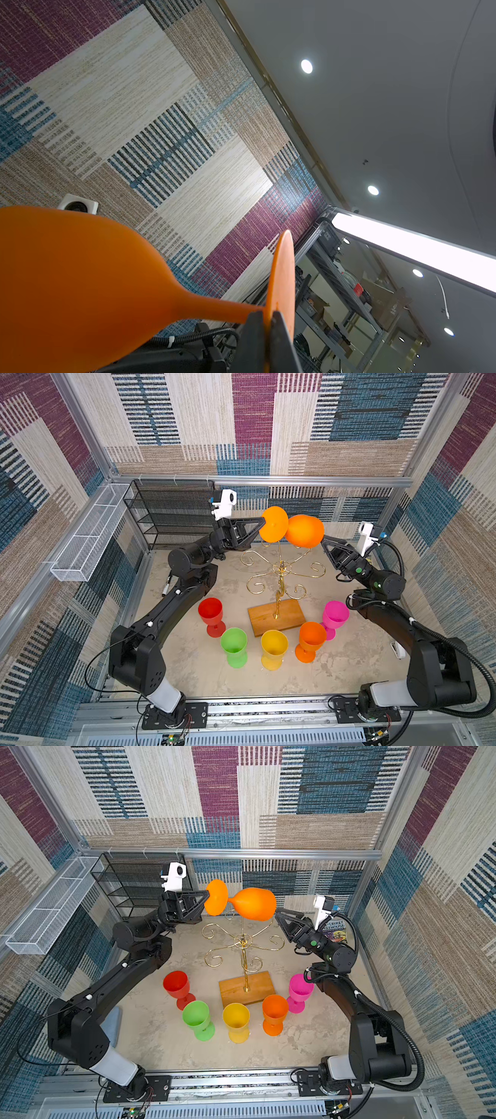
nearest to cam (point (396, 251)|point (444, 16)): point (396, 251)
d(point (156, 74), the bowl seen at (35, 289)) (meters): 0.6
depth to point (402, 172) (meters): 2.2
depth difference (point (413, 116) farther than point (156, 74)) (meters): 1.1
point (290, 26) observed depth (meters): 2.0
